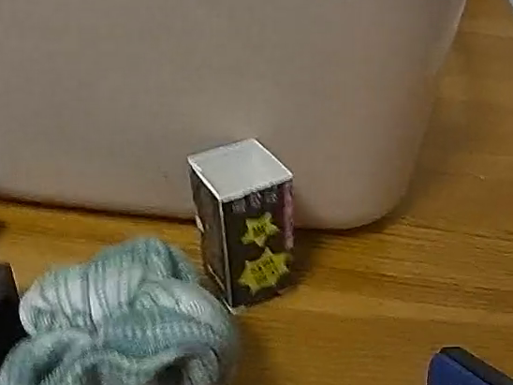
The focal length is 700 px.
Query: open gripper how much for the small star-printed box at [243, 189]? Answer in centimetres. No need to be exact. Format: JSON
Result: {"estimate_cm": 3}
